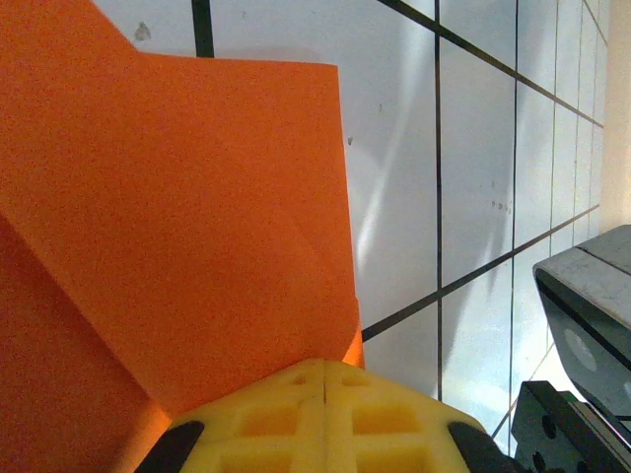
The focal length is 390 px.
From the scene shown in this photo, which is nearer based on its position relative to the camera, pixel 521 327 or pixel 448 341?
pixel 448 341

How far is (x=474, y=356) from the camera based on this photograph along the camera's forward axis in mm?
189

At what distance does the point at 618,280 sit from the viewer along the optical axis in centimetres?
7.6

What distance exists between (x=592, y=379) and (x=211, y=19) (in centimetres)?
12.4

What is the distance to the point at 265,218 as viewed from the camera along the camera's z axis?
3.15 inches

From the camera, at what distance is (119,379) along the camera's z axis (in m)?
0.06

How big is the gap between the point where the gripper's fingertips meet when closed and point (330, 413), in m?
0.03

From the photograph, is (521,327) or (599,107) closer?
(521,327)

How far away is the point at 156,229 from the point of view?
6.3 centimetres

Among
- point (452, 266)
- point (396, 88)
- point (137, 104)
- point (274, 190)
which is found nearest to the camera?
point (137, 104)

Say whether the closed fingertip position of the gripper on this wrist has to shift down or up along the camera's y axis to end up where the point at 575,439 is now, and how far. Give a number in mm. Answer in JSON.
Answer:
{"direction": "down", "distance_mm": 23}

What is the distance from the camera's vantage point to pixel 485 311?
197mm

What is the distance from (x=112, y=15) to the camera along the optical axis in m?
0.06

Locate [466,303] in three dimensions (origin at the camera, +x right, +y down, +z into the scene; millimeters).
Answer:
(70, 29, 178)

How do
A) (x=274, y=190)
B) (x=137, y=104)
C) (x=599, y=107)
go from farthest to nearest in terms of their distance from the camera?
1. (x=599, y=107)
2. (x=274, y=190)
3. (x=137, y=104)

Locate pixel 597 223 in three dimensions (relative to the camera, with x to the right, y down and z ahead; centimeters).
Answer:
(37.8, -2.1, 51.4)

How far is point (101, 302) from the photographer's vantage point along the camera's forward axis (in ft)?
0.19

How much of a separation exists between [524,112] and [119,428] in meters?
0.25

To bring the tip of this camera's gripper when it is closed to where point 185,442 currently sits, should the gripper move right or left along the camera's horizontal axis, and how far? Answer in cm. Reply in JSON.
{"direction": "left", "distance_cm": 2.1}

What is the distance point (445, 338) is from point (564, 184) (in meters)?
0.25

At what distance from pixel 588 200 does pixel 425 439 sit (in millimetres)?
483

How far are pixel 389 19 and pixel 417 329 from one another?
0.343 feet

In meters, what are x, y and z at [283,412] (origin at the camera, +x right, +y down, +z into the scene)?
(-0.006, 0.032, 0.072)

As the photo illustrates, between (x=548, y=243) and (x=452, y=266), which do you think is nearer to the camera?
(x=452, y=266)

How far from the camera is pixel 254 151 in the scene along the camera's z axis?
7.8 centimetres

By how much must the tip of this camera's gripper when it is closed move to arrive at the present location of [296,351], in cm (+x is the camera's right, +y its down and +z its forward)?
(-0.5, -0.9, -0.6)
